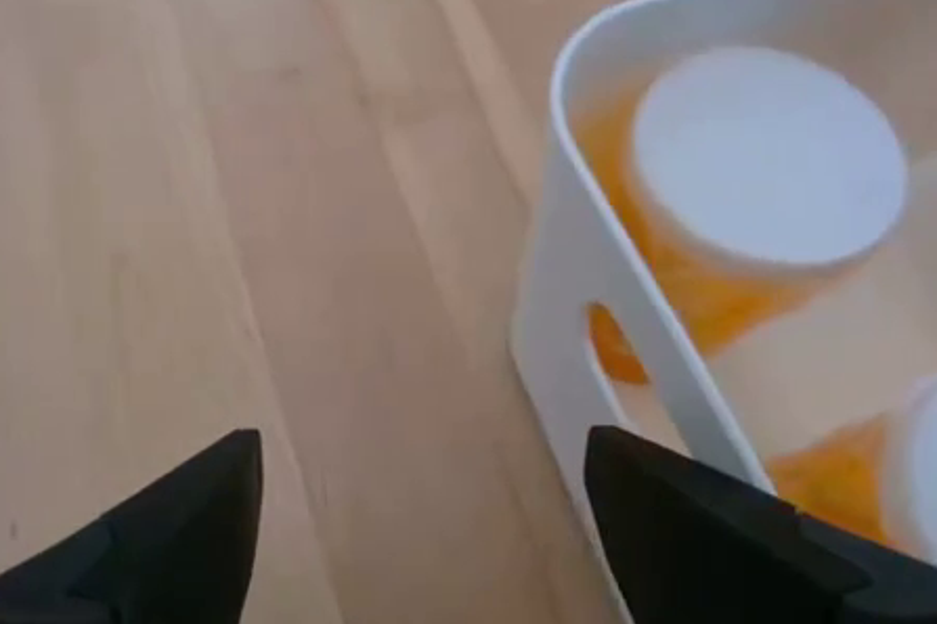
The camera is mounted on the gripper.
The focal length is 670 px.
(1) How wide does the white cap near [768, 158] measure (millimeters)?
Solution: 42 millimeters
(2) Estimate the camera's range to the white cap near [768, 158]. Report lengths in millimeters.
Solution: 105 millimeters
